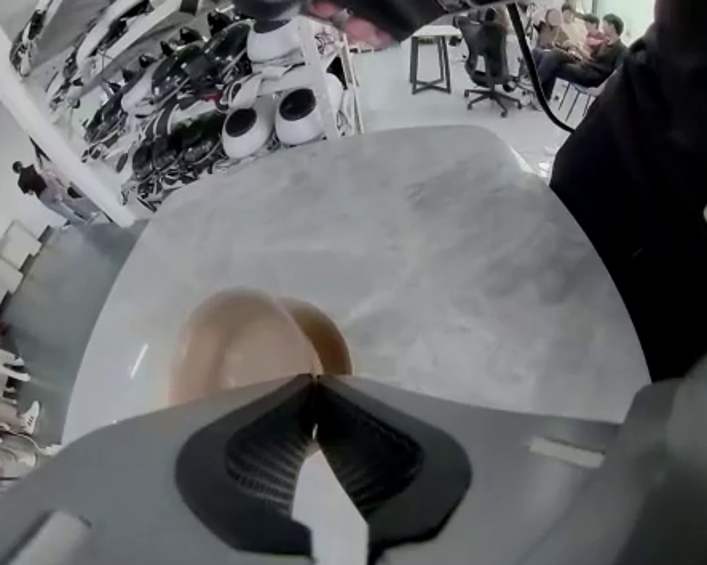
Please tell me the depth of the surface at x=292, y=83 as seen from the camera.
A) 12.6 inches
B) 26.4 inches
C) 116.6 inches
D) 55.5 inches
B
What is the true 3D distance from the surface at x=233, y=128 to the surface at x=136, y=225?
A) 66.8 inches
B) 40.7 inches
A
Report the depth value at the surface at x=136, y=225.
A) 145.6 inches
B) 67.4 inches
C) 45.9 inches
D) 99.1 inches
B
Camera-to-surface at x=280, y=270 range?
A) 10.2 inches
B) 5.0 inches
A
